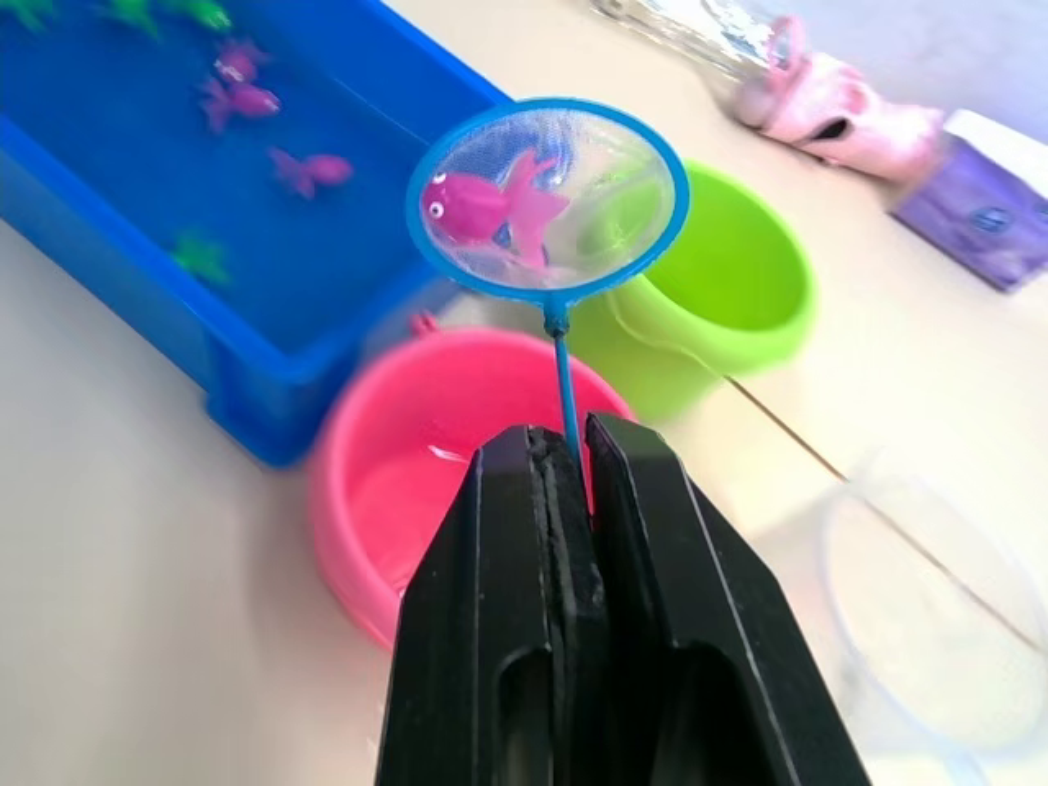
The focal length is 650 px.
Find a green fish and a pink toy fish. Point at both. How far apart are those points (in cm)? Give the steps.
Green fish: at (198, 257), depth ≈ 27.7 cm
Pink toy fish: at (467, 205), depth ≈ 17.3 cm
Gap across the image ≈ 12.6 cm
Depth gap = 27.7 - 17.3 = 10.4 cm
Distance = √(gap across the image² + depth gap²) = √(12.6² + 10.4²) = 16.3 cm
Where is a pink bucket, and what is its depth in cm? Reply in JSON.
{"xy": [431, 441], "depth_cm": 25.6}
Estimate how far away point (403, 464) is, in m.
0.254
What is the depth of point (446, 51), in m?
0.312
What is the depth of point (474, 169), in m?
0.175
